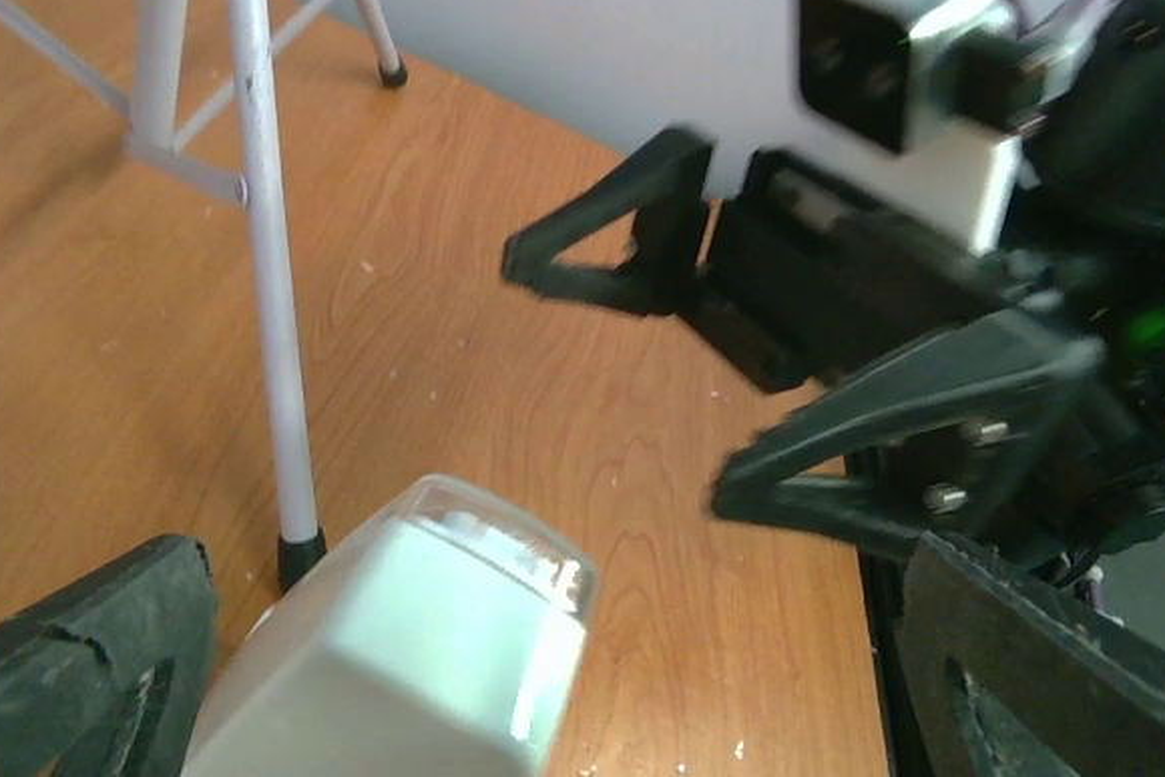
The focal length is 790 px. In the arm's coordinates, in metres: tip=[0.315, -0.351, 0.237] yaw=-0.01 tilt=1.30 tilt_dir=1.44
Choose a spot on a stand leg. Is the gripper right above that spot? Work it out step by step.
Stand leg: at (302, 547)
Spot straight below the gripper: (470, 684)
Offset right in the picture ≈ -0.020 m
Offset up in the picture ≈ 0.107 m
Picture right, in the arm's axes = (cos(yaw), sin(yaw)) = (cos(-0.01), sin(-0.01)) = (1.000, -0.010)
Picture up, in the arm's axes = (-sin(yaw), cos(yaw)) = (0.010, 1.000)
Move = offset right × picture right + offset up × picture up = -0.020 × (1.000, -0.010) + 0.107 × (0.010, 1.000) = (-0.019, 0.107) m
New position = tip + move = (0.315, -0.351) + (-0.019, 0.107) = (0.296, -0.244) m
Length of the move = √((-0.019)² + 0.107²) = 0.109 m
Lined up (within 0.02 m)? 0.109 ≥ 0.02, so no
